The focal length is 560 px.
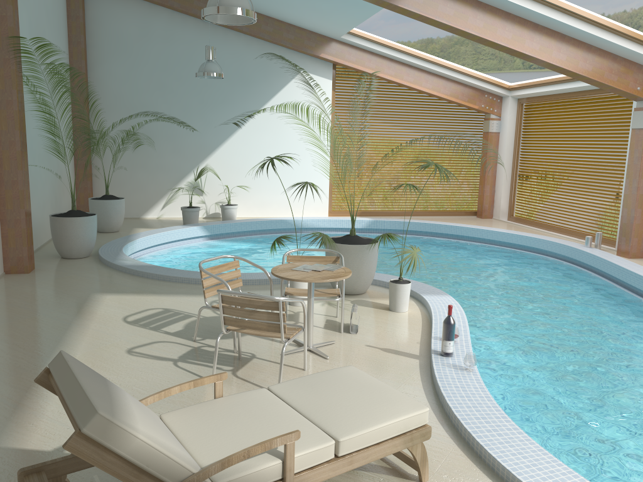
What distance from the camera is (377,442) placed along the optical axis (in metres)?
2.79

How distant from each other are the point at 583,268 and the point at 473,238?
9.29 feet

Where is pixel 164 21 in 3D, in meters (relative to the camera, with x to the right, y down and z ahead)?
(-3.42, -4.77, 12.09)

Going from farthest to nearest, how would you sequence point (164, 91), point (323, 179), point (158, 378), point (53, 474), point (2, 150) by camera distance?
1. point (323, 179)
2. point (164, 91)
3. point (2, 150)
4. point (158, 378)
5. point (53, 474)

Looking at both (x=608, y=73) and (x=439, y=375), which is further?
(x=608, y=73)

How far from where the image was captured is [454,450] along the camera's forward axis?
11.1ft

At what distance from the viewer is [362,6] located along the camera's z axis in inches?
388

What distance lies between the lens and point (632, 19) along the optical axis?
16.3 m

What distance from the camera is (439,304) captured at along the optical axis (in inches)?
245

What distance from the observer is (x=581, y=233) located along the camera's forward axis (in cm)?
1146

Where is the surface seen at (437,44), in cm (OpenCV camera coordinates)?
(405, -684, 1934)

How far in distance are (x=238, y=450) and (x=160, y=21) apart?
1157 cm

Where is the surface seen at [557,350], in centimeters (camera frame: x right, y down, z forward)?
(247, 115, 583)

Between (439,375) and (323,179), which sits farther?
(323,179)

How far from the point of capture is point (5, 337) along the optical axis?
5.05m

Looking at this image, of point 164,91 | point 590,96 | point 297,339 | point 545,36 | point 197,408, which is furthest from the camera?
point 164,91

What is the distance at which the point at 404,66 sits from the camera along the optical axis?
1315 centimetres

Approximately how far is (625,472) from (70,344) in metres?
4.43

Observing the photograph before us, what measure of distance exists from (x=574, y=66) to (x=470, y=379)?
6.47 metres

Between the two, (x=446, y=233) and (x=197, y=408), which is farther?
(x=446, y=233)

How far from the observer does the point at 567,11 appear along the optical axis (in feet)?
26.2

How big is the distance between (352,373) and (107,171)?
10.5 m

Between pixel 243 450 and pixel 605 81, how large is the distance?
880 cm
